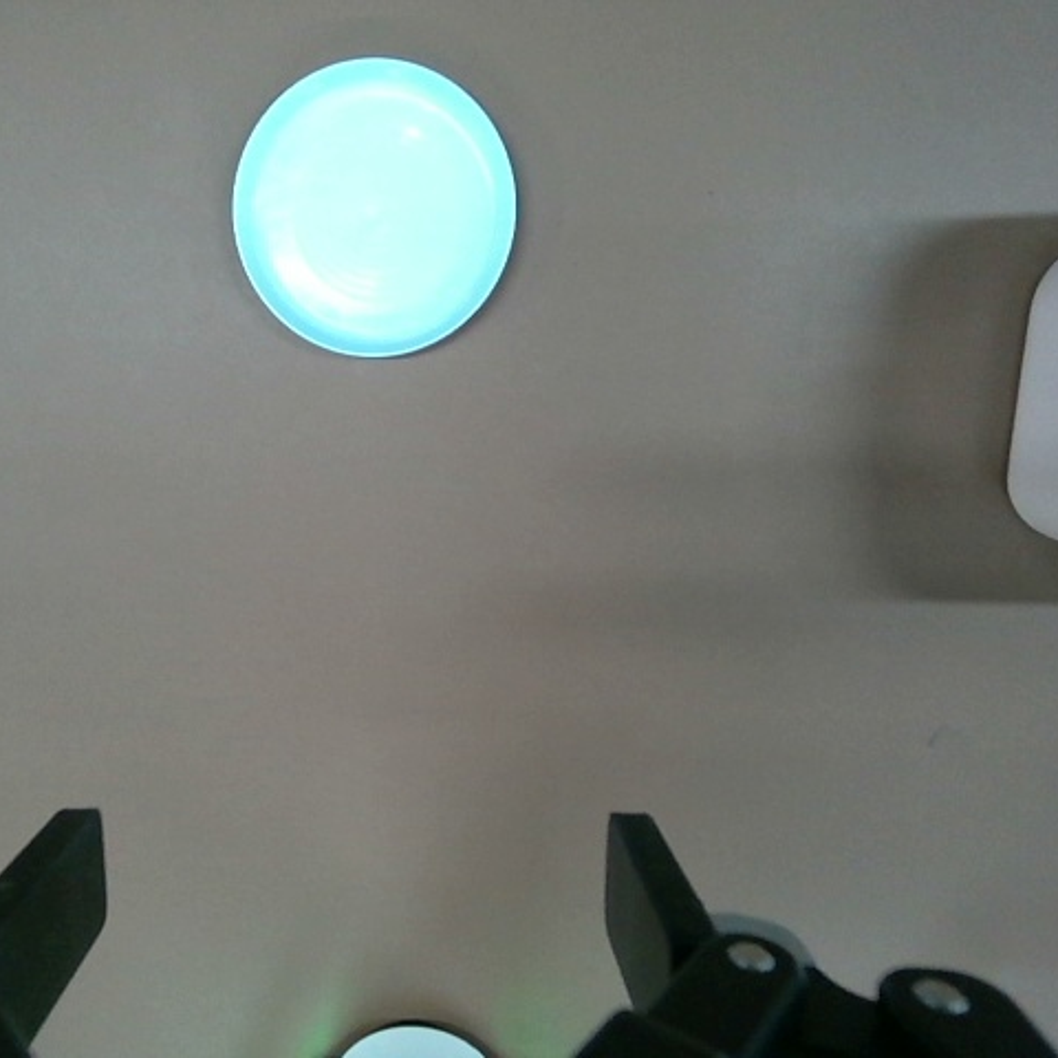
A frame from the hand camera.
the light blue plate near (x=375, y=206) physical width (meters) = 0.186
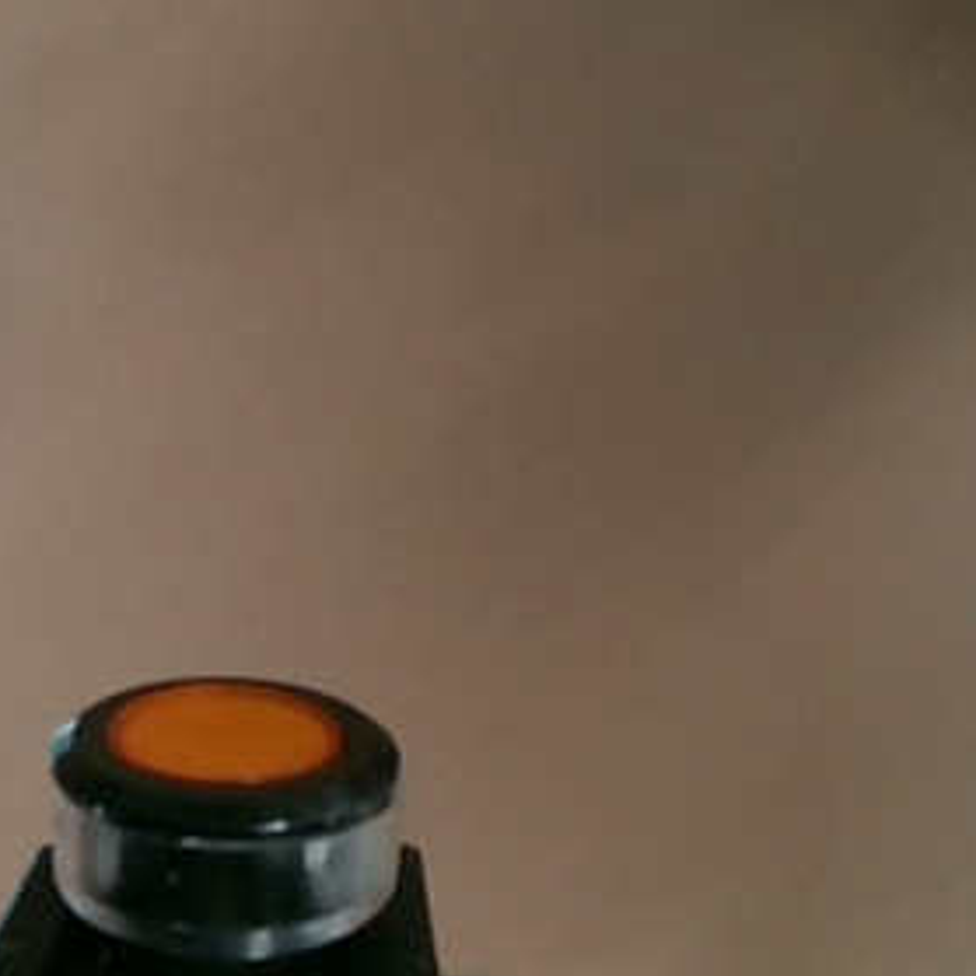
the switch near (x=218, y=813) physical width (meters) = 0.033
